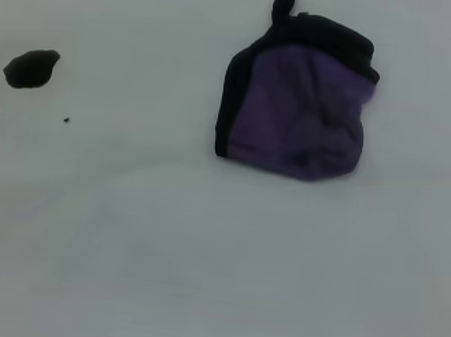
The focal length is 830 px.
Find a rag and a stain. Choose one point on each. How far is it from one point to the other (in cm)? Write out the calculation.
Rag: pixel (298, 104), depth ≈ 56.3 cm
Stain: pixel (30, 69), depth ≈ 61.7 cm
Gap across the image ≈ 19.3 cm
Depth gap = 61.7 - 56.3 = 5.4 cm
Distance = √(gap across the image² + depth gap²) = √(19.3² + 5.4²) = 20.0 cm
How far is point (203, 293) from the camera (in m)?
0.511
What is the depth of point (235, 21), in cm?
63.1
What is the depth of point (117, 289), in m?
0.516
